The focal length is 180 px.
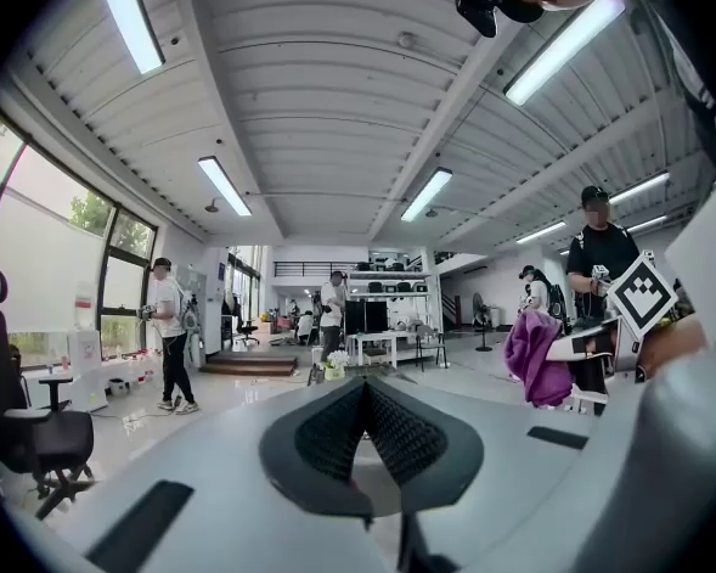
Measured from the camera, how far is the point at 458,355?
3.848 meters

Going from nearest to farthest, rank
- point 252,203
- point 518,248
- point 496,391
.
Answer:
point 496,391, point 252,203, point 518,248

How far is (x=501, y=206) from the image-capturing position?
2685 mm

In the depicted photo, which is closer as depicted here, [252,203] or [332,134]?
[332,134]

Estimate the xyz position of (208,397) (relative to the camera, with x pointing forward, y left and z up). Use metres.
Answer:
(1.883, 2.037, -1.505)

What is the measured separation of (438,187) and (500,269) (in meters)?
4.855

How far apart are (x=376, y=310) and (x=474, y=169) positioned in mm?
2583

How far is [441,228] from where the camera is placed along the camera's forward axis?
157.49 inches

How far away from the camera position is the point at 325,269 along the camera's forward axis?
17.052ft

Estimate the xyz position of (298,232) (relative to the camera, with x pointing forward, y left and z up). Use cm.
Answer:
(403.9, 137.3, 123.0)

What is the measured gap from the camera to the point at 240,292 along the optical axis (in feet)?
15.955

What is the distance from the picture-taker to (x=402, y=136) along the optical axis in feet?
5.540

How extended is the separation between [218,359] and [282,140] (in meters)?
3.903

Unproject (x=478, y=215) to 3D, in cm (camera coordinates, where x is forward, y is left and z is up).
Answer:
(319.9, -244.5, 144.1)

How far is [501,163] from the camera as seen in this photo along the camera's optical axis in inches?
73.06

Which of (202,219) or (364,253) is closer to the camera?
(202,219)

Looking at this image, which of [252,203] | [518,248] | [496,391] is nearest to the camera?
[496,391]

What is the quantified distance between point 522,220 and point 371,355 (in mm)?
4519

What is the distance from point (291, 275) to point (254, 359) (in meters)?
2.506

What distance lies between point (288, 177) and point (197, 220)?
2474 millimetres

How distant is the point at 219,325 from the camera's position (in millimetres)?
3560

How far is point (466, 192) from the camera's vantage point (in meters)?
2.643

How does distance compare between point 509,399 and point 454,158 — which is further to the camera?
point 454,158
